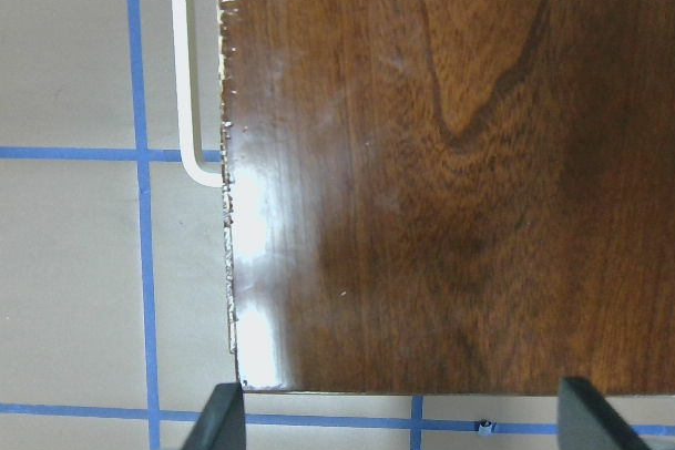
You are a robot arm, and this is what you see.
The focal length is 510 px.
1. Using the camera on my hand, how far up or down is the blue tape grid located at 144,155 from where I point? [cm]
6.9 centimeters up
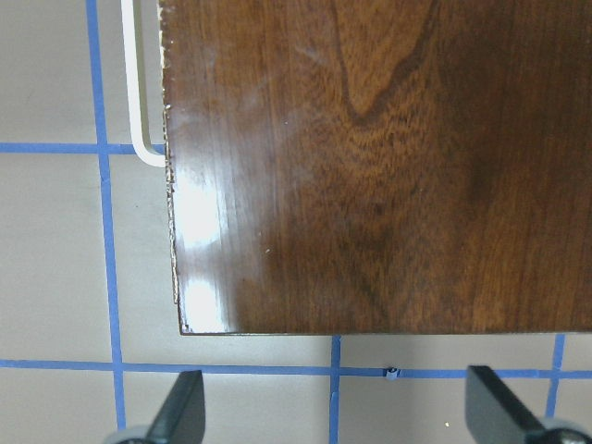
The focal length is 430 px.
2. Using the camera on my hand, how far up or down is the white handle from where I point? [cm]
8.9 centimeters up
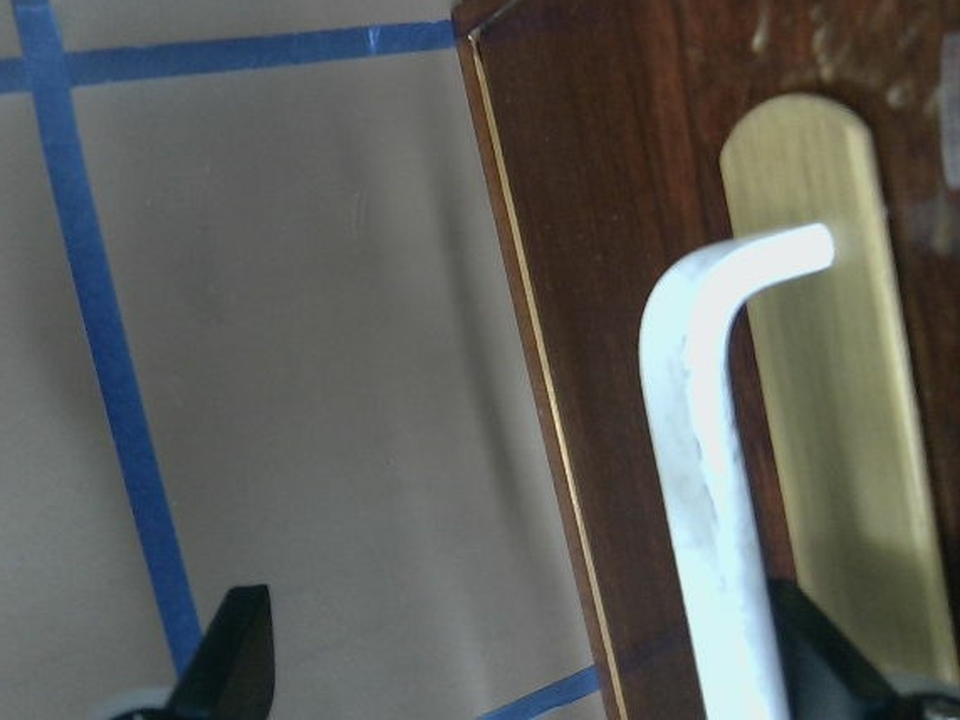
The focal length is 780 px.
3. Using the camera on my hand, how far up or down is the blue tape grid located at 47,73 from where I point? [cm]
12.0 centimeters up
